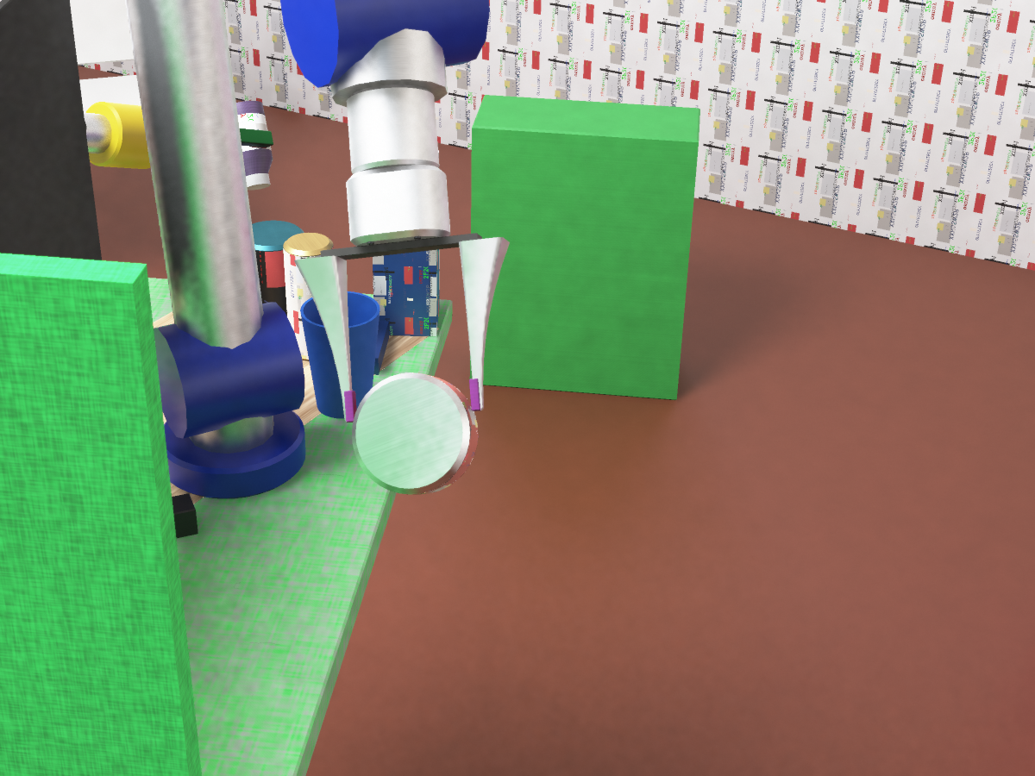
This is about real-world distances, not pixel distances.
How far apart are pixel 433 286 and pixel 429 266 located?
0.025 metres

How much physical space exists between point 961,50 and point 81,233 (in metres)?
2.963

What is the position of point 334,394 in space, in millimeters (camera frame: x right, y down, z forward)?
(-187, 7, 1628)

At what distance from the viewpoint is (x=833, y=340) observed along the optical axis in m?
3.739

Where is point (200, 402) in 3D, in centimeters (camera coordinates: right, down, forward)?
(-29.0, 1.3, 146.2)

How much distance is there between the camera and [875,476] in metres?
3.249

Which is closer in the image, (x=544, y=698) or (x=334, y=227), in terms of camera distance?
(x=544, y=698)

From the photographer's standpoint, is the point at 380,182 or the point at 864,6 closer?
the point at 380,182

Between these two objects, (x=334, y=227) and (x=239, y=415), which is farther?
(x=334, y=227)

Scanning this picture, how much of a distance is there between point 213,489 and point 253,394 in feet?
0.333

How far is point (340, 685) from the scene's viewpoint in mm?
2673

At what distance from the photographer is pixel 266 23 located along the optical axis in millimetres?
4810

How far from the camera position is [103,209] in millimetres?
4276

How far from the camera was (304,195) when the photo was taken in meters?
4.381

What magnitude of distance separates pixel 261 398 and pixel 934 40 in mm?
2875

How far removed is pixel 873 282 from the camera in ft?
13.129

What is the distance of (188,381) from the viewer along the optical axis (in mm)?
1452
